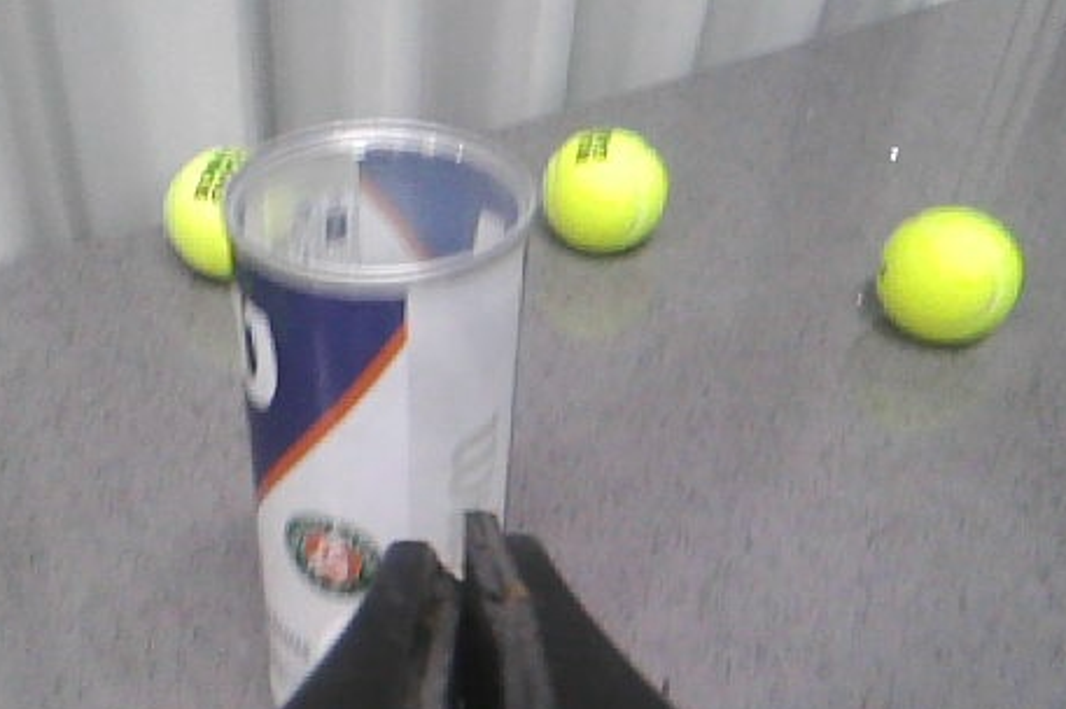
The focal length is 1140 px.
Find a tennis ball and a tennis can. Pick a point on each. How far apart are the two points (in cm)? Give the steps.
Tennis ball: pixel (602, 178), depth ~ 59.8 cm
Tennis can: pixel (379, 229), depth ~ 29.7 cm
Gap in the image plane ~ 11.4 cm
Depth gap = 59.8 - 29.7 = 30.1 cm
Distance = sqrt(gap in the image plane**2 + depth gap**2) = sqrt(11.4**2 + 30.1**2) = 32.2 cm
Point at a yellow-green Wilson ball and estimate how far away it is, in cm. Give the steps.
Location: (950, 283)
Edge pixels: (950, 206), (950, 344)
Span in the image = 344 - 206 = 138 px
Actual span ~ 6.7 cm
Distance from the camera = focal length * actual span / span in the image = 1140 * 6.7 / 138 = 55.3 cm
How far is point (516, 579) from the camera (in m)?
0.105
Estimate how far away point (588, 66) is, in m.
0.798
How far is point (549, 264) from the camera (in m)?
0.624
